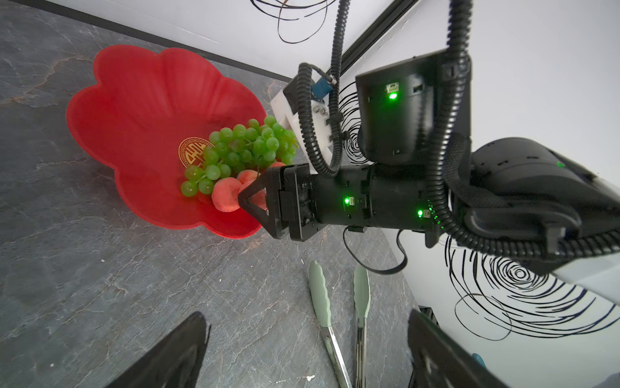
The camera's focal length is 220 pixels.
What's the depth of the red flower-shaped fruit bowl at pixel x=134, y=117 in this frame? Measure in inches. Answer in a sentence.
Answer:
The depth of the red flower-shaped fruit bowl at pixel x=134, y=117 is 10.1 in.
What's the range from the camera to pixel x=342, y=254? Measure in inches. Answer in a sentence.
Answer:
Pixel x=342, y=254 lies at roughly 18.0 in from the camera.
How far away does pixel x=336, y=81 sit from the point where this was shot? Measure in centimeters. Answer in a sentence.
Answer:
From the lens, pixel x=336, y=81 is about 21.0 cm away.
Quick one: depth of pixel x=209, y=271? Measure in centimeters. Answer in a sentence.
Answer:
Pixel x=209, y=271 has a depth from the camera of 26.4 cm.
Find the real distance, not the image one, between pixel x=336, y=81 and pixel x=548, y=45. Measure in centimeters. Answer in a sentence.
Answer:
Pixel x=336, y=81 and pixel x=548, y=45 are 52.4 cm apart.
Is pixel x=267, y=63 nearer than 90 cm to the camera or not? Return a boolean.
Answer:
true
